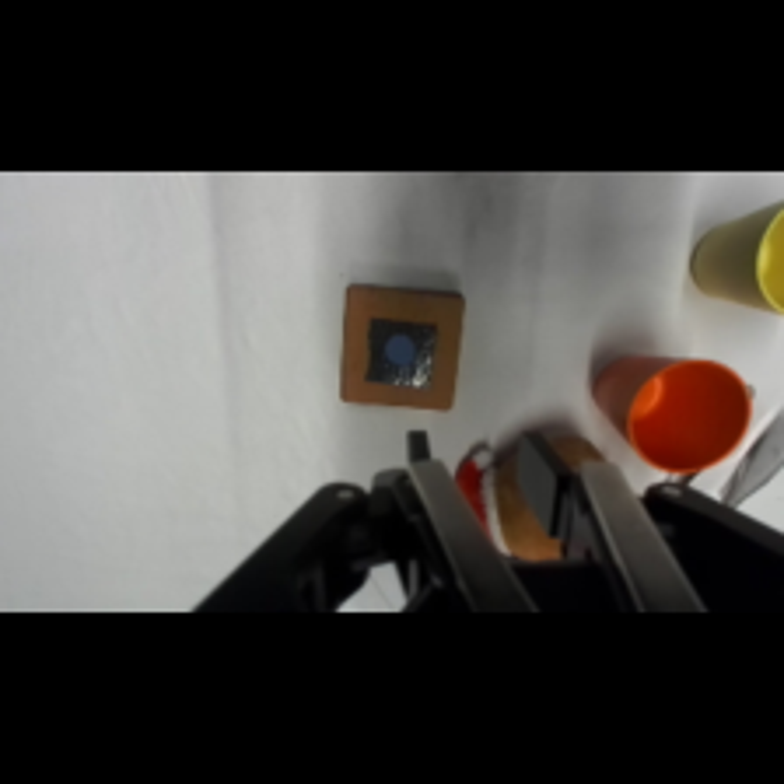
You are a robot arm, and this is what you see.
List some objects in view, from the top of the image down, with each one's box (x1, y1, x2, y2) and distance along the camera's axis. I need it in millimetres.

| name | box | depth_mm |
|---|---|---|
| yellow cup | [693, 203, 784, 315] | 270 |
| brown square block | [343, 287, 466, 410] | 314 |
| orange cup | [595, 357, 752, 476] | 328 |
| brown and red object | [455, 438, 602, 564] | 340 |

